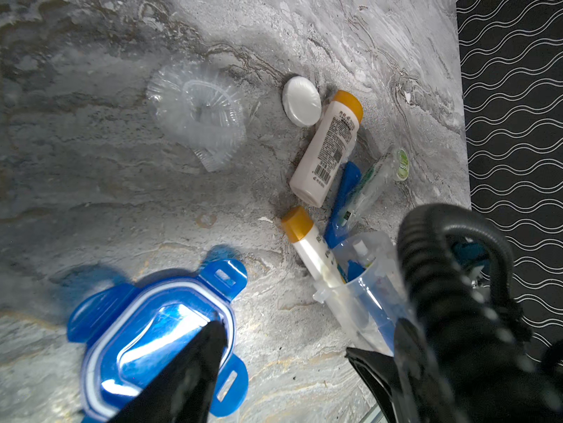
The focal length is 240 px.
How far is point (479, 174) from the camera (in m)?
0.60
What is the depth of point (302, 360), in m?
0.23
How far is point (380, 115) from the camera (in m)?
0.34
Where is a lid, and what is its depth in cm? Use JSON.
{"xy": [301, 100], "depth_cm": 23.4}
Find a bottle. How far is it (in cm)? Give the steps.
Pixel: (334, 140)
Edge pixels: (312, 140), (343, 156)
Span in the image = sqrt((343 - 312)^2 + (156 - 140)^2) = 35 px
Real span: about 3.7 cm
Distance from the camera = focal length * real span / span in the image = 240 * 3.7 / 35 = 25.4 cm
